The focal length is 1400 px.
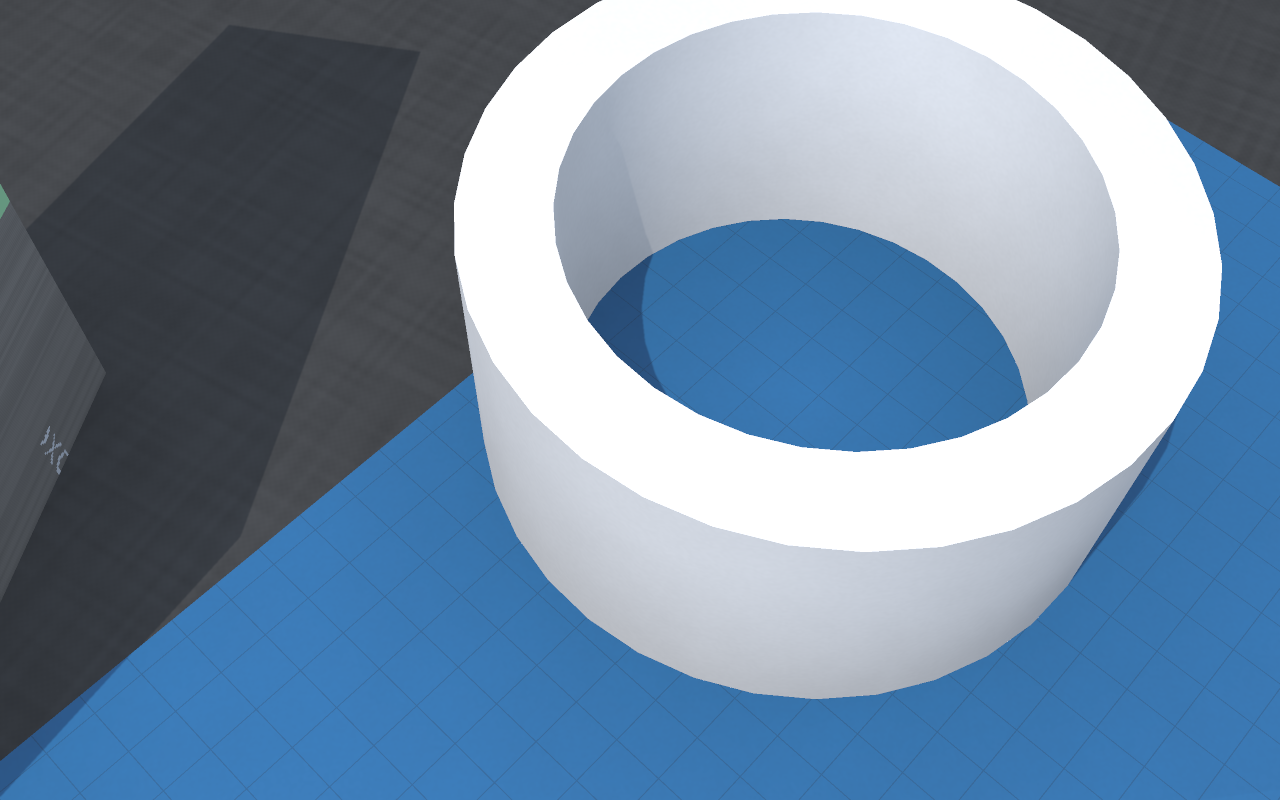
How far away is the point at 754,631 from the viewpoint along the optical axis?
18.5 centimetres

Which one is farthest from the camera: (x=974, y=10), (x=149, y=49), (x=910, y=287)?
(x=149, y=49)

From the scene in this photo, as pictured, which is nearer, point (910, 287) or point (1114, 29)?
point (910, 287)

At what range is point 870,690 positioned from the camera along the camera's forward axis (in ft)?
0.661

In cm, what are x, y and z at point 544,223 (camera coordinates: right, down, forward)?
(-1.3, -2.4, 18.7)

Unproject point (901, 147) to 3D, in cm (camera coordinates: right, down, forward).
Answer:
(4.3, -4.1, 22.9)

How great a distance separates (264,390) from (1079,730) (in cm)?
13.7

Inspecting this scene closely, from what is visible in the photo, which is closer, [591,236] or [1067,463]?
[1067,463]

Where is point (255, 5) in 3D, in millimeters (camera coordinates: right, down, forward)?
(-76, -78, 279)

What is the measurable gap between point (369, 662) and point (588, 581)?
0.035 meters

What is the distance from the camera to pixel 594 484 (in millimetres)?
172

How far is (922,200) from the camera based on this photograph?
23.6 cm

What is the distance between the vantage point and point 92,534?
21.6 centimetres

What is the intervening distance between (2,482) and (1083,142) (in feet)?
0.532

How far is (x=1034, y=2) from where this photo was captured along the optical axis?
28.2 centimetres

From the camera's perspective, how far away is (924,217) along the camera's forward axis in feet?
0.782

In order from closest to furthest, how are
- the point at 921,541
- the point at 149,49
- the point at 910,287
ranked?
1. the point at 921,541
2. the point at 910,287
3. the point at 149,49

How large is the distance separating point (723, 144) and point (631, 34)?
1.22 inches

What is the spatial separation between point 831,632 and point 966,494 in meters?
0.028

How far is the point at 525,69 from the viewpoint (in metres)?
0.203

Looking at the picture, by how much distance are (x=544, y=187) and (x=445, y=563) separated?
0.061m

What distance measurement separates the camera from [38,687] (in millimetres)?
203
